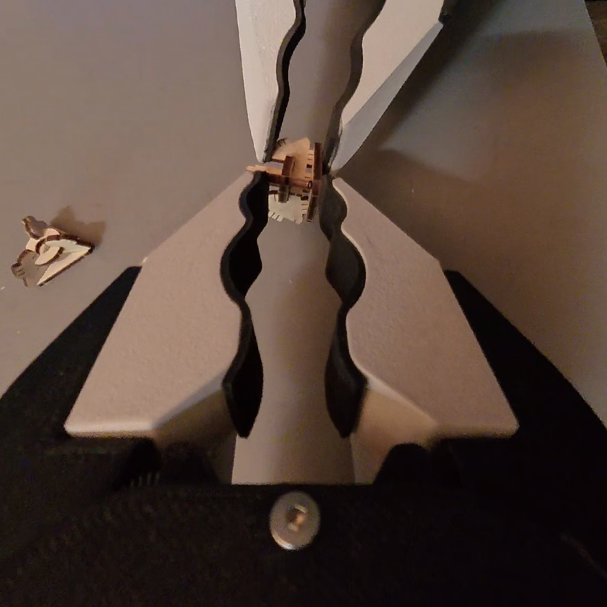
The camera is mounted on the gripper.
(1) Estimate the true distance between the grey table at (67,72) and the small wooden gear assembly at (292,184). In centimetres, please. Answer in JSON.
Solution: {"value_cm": 18.9}
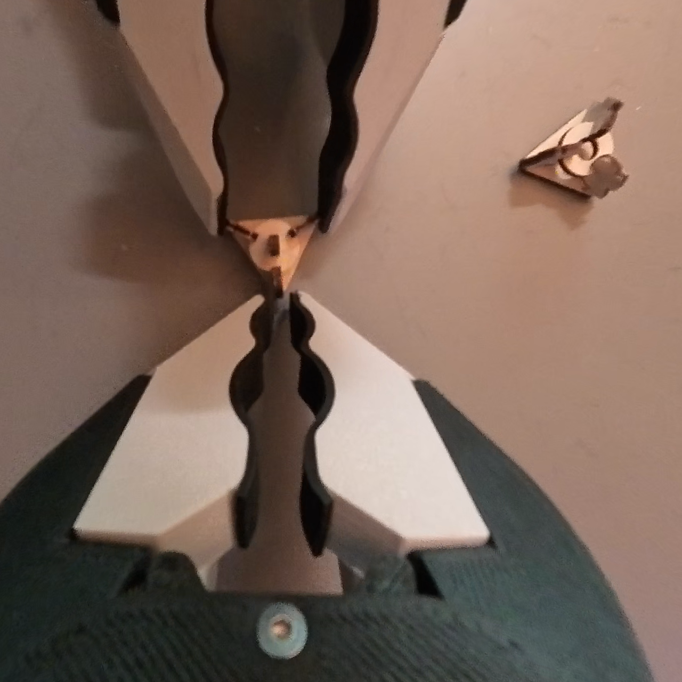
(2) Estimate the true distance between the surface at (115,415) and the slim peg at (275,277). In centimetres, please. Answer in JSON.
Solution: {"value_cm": 7.9}
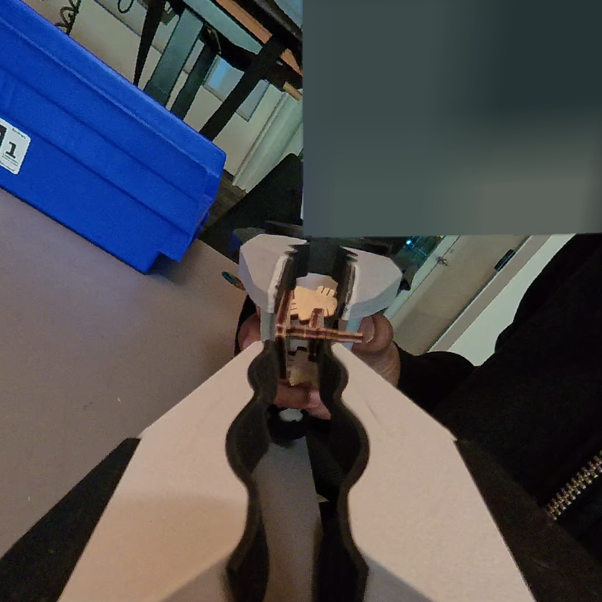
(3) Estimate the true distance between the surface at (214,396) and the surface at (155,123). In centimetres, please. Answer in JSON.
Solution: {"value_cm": 51.6}
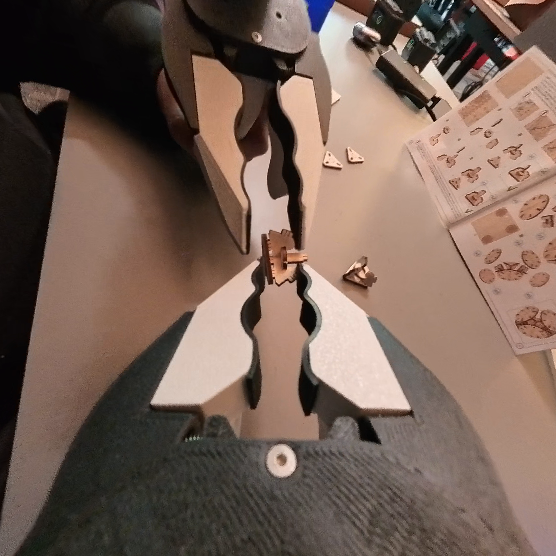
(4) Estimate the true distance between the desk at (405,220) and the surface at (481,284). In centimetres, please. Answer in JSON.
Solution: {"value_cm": 12.8}
